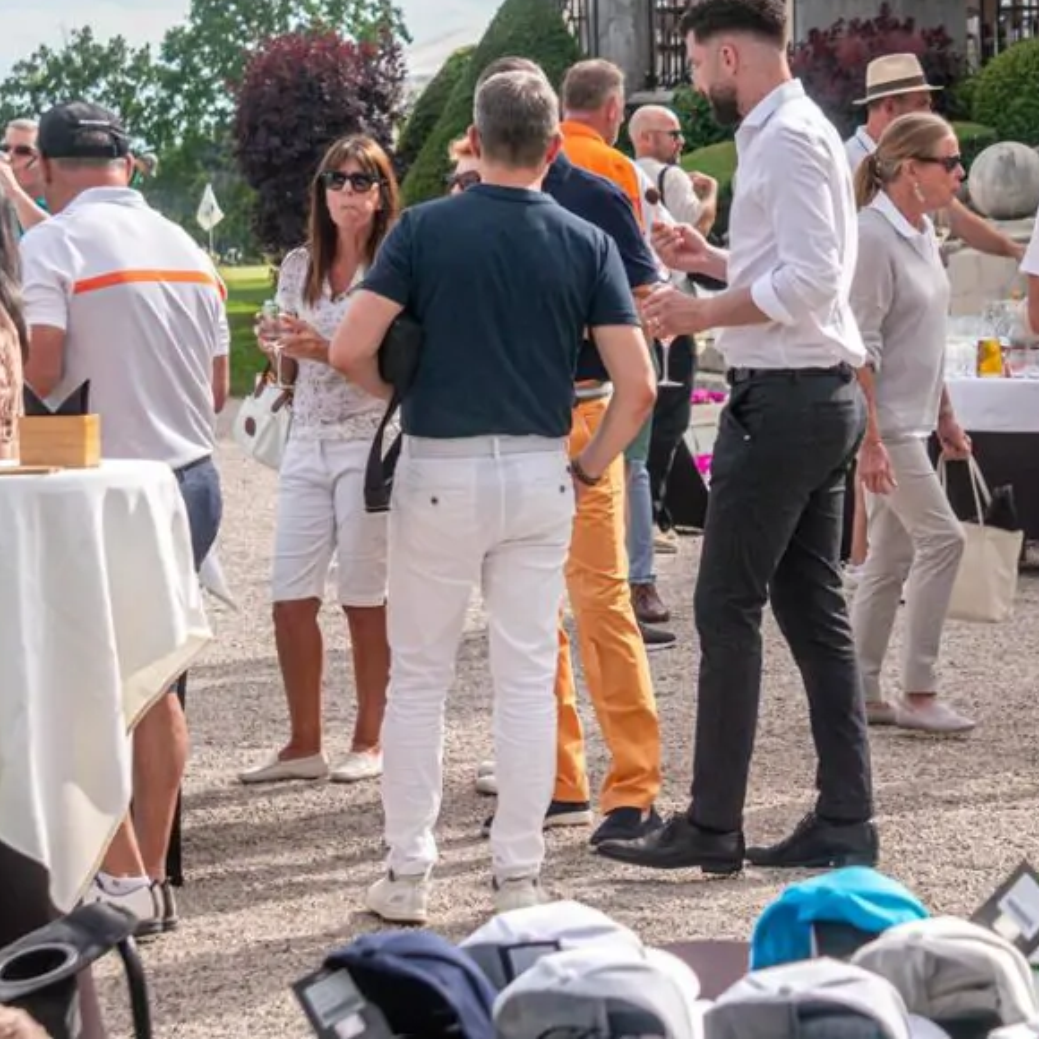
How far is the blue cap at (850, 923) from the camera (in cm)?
466.8
